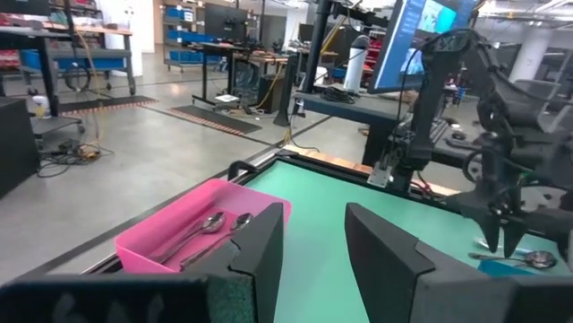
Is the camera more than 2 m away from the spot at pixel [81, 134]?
Yes.

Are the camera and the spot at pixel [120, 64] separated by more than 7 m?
No.

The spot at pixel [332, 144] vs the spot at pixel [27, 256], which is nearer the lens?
The spot at pixel [27, 256].

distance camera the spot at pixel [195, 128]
About 3.85 m.

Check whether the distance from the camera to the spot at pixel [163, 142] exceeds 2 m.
Yes.

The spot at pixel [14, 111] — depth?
About 2.15 m.

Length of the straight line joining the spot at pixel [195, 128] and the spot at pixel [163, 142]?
About 0.62 m.

